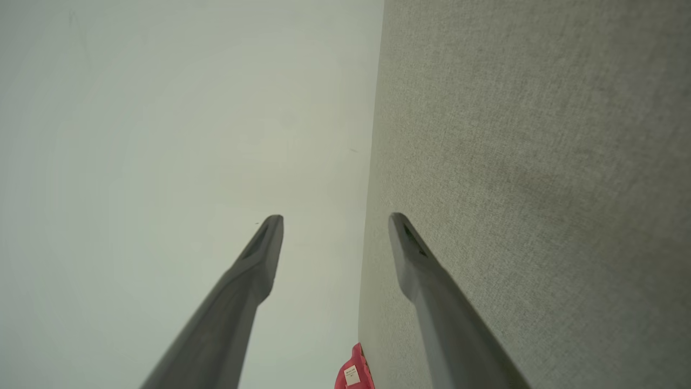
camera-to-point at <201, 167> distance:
50 cm
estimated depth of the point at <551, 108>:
12 cm
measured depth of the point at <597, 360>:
11 cm
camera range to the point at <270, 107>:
49 cm
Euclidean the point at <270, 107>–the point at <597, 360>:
53 cm
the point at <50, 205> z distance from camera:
48 cm
